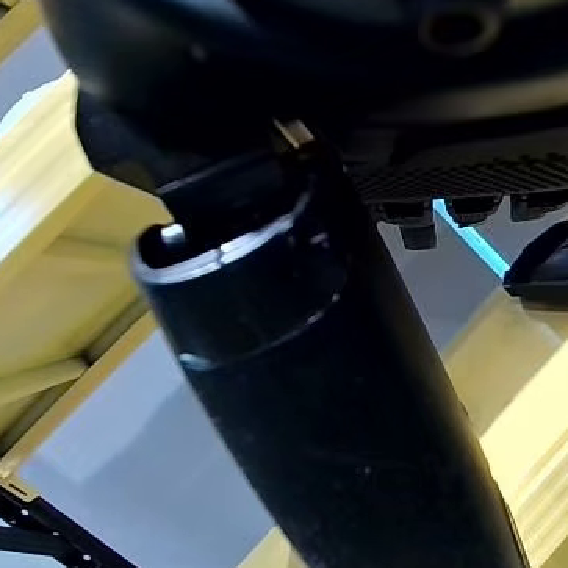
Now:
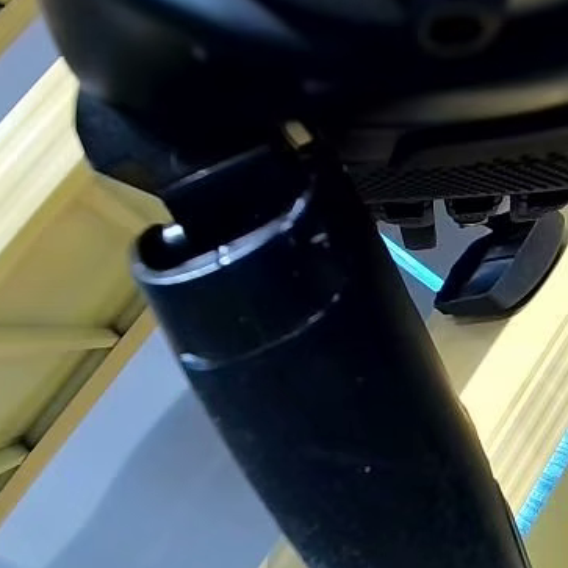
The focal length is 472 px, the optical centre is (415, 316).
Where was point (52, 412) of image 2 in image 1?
[113, 333]
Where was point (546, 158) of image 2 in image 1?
on the gripper
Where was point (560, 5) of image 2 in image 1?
on the gripper
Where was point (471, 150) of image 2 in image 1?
on the gripper
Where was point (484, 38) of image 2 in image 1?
on the gripper
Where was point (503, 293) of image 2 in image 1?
out of view
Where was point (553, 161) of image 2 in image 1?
on the gripper
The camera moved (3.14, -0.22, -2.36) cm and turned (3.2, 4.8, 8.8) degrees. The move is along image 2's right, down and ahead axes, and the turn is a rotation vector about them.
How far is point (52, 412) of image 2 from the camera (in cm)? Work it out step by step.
In image 1: (113, 333)
Lens distortion: small
Without the rotation = (113, 333) rotated by (-3.2, -4.8, -8.8) degrees = (61, 414)
Parallax in x = 61 − 52 = 9 px, too small to triangulate
Depth by eye ≈ 68.0 cm
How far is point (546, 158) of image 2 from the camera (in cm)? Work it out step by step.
In image 1: it moves with the camera, so can't triangulate
Depth by eye ≈ 6.8 cm
